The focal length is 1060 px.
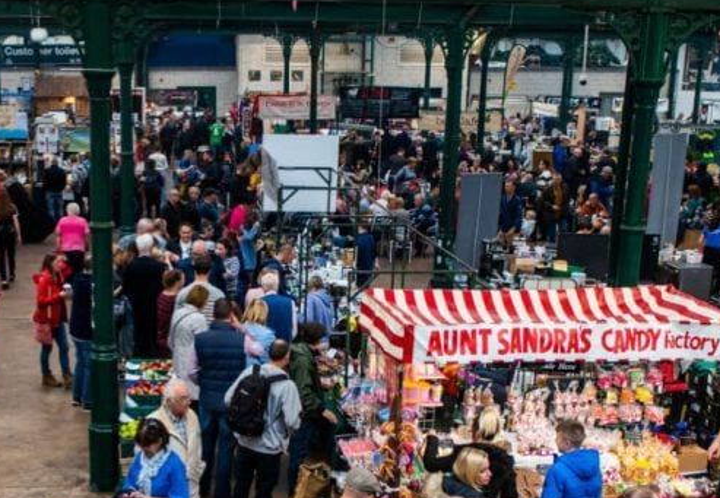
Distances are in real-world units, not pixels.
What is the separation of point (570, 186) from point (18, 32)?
605 inches

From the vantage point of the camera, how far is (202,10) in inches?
698

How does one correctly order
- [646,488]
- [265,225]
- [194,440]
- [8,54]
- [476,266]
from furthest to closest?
[8,54], [265,225], [476,266], [194,440], [646,488]

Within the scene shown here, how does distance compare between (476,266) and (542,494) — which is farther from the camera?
(476,266)

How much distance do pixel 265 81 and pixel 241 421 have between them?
3937 cm

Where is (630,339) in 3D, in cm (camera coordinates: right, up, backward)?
(195, -68, -805)

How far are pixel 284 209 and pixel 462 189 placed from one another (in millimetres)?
2450

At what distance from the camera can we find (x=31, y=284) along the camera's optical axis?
1742 centimetres

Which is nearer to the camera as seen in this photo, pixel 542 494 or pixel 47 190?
pixel 542 494

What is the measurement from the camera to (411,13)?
1719cm

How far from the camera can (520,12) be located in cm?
2308

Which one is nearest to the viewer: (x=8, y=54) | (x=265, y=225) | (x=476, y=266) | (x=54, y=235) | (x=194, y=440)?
(x=194, y=440)

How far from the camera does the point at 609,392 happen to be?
874 cm

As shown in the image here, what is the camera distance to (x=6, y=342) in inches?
545

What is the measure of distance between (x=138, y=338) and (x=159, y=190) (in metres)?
10.5

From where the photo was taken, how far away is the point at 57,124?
2707 centimetres

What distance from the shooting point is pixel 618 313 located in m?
8.34

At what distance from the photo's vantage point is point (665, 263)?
57.2 feet

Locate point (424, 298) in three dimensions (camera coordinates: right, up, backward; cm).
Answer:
(48, -39, -826)

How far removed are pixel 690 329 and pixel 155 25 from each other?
5310 millimetres

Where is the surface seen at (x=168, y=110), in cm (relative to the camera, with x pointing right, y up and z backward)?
(-759, 549, -4189)

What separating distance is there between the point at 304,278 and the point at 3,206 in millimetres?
7195

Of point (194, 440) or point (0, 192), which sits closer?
point (194, 440)
